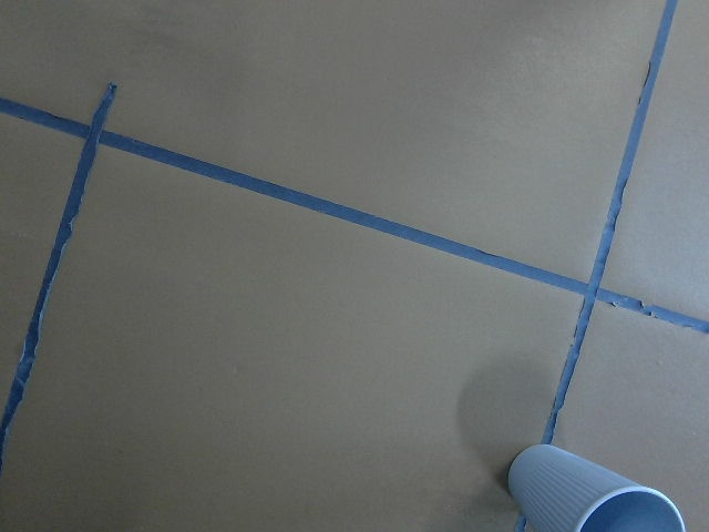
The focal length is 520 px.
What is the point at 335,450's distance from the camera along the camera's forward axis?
0.398 m

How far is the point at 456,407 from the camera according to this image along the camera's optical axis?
0.412m

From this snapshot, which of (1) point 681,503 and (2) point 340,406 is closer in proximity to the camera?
(2) point 340,406

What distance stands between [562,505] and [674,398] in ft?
0.577

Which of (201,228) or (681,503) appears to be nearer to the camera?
(201,228)

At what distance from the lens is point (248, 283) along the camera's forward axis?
0.383m

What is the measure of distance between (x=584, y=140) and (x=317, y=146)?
0.718ft

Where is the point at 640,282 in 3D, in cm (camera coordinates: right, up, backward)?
(24.1, -1.1, -43.5)

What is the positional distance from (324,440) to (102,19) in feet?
1.132

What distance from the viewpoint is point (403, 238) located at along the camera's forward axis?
40.0 cm

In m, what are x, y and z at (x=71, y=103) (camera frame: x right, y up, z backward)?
(-0.198, 0.116, -0.359)

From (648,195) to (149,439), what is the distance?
44.2cm

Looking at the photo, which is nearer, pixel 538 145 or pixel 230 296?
pixel 230 296

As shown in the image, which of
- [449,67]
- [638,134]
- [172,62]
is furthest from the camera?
[638,134]

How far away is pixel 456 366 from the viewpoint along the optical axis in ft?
1.349

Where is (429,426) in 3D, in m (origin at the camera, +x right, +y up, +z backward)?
(0.059, -0.125, -0.409)

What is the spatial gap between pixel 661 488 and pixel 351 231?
1.153 ft

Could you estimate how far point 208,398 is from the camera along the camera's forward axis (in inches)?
15.01

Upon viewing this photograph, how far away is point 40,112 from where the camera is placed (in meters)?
0.356

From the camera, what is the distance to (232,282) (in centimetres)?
38.1

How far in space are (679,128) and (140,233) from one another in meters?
0.444

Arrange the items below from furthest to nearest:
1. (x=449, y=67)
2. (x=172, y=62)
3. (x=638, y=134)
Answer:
1. (x=638, y=134)
2. (x=449, y=67)
3. (x=172, y=62)

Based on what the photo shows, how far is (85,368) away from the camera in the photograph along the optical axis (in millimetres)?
367
